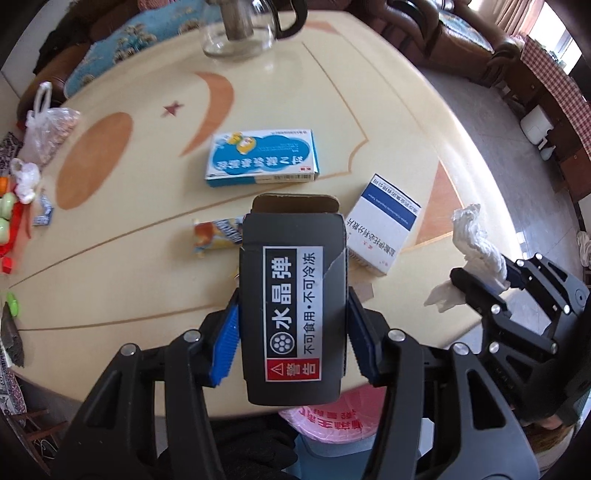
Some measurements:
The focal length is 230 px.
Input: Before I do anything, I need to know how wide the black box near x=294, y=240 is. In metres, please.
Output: About 0.049 meters, judging by the image.
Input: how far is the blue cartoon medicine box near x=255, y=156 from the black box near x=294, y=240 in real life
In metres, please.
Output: My estimate is 0.145 meters.
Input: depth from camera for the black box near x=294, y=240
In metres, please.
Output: The black box near x=294, y=240 sits about 0.104 meters away.
